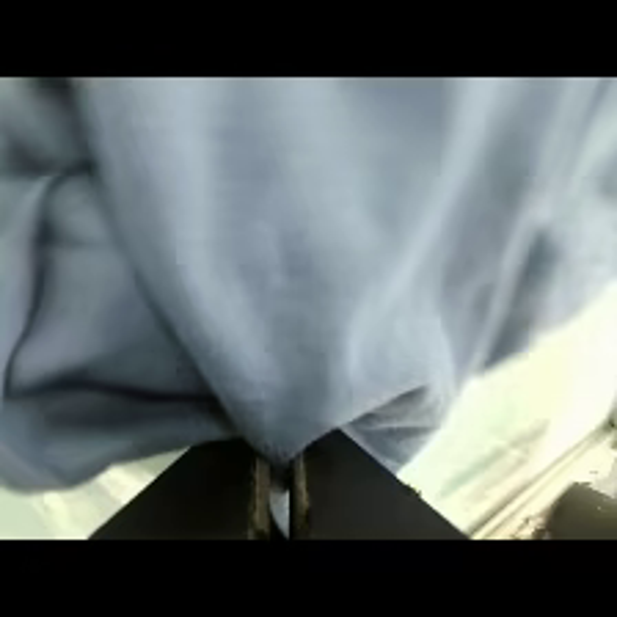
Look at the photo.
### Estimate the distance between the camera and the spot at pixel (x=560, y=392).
496 mm

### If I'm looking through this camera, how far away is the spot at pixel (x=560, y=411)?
515 mm

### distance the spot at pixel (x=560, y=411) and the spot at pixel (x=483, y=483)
122 mm

